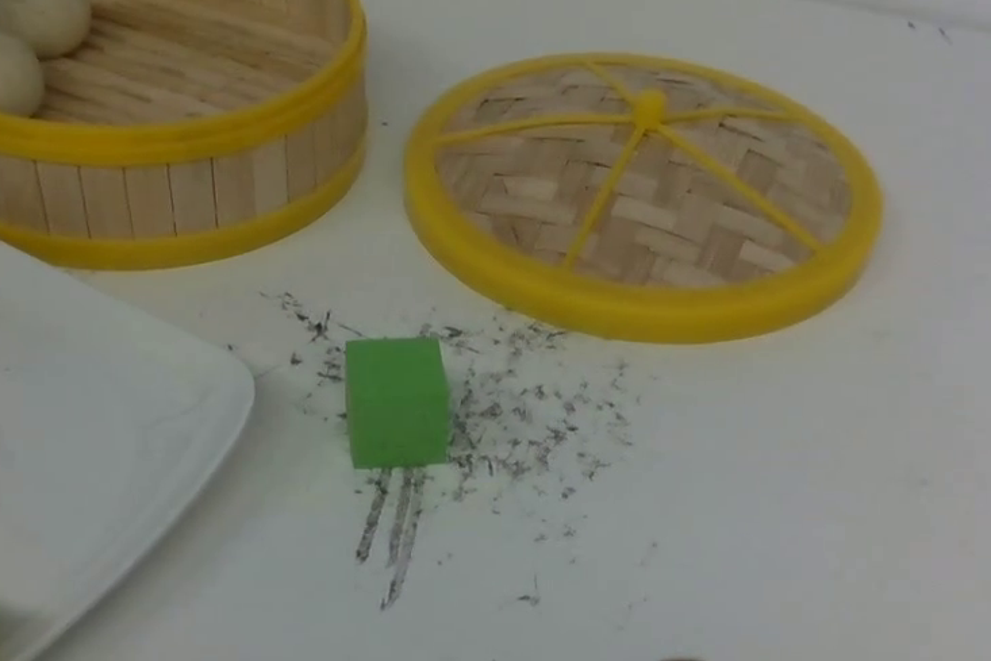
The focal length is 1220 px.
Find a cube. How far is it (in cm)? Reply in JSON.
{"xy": [396, 379], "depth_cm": 43.8}
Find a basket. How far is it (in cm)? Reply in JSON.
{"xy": [185, 152], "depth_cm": 50.1}
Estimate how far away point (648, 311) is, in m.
0.502
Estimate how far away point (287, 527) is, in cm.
43.0
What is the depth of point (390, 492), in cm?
44.5
